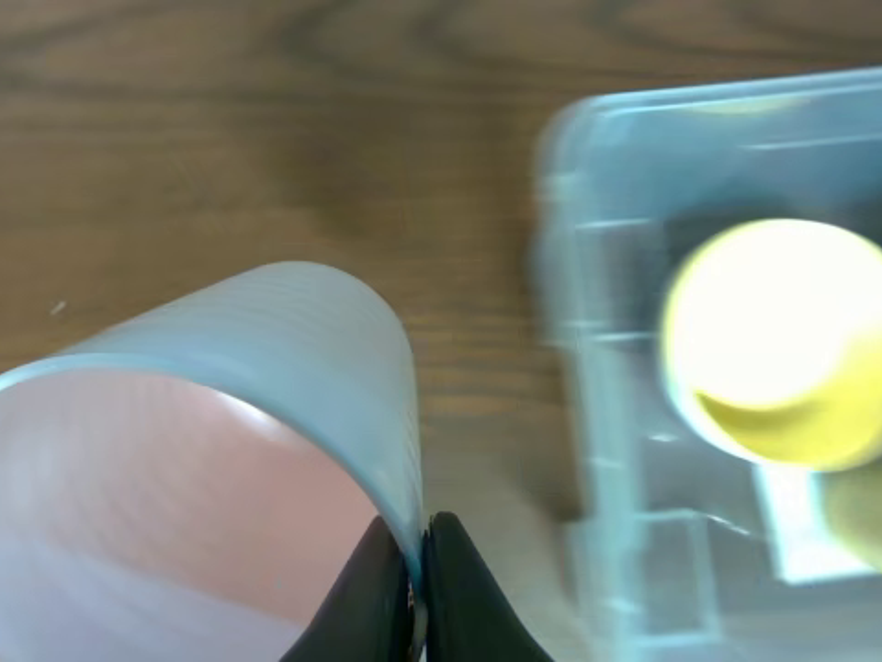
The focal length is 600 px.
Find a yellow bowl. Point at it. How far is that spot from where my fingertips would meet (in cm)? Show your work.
Where the fingertips would meet: pixel (396, 543), depth ≈ 9.5 cm
Yellow bowl: pixel (796, 328), depth ≈ 32.3 cm
Forward = object depth - fingertip depth = 32.3 - 9.5 = 22.8 cm
Right of the fingertips ≈ 21.6 cm
Down from the fingertips ≈ -3.6 cm
Total distance = √(forward² + right² + down²) = √(22.8² + 21.6² + (-3.6)²) = 31.6 cm
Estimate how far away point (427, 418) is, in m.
0.351
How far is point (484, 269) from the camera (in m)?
0.361
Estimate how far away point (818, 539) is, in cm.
33.6
